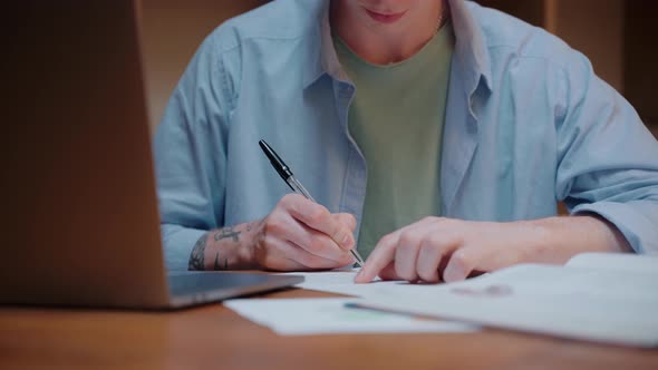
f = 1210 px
camera distance difference the shirt sleeve @ (192, 155) vs the white paper @ (334, 318): 67 centimeters.
the green t-shirt @ (398, 133) z-depth: 160 centimeters.
estimated depth of the surface at (381, 223): 157 centimeters.
